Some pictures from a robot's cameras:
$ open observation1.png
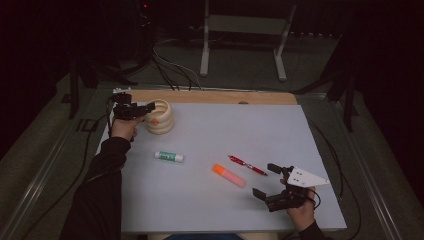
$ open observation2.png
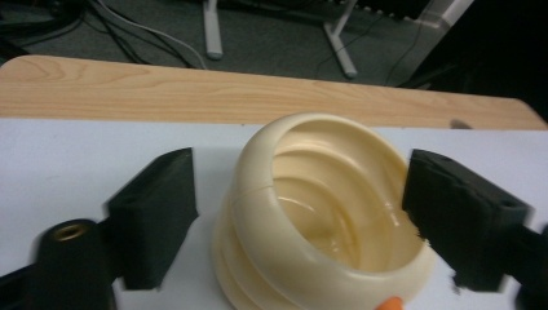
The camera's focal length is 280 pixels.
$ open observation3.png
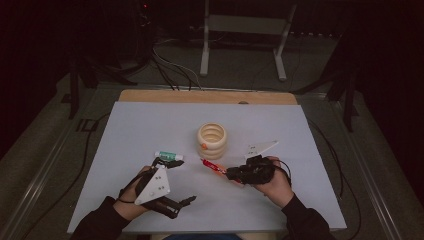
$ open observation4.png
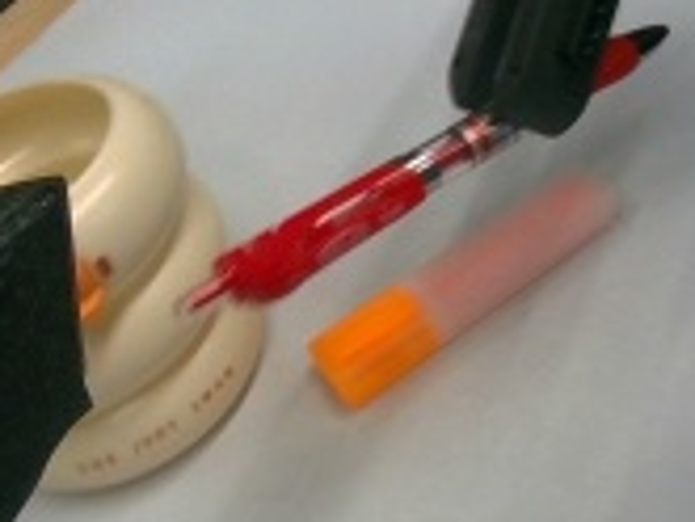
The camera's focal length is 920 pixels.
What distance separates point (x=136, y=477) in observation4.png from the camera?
Approximately 0.300 m.

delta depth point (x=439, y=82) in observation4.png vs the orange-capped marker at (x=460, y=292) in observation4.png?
Around 0.107 m deeper.

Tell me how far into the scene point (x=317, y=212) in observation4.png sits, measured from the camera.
Around 0.199 m.

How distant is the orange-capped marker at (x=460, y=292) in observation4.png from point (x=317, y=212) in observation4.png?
Just about 0.105 m.

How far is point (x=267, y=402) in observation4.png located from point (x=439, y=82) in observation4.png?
Estimated: 0.171 m.

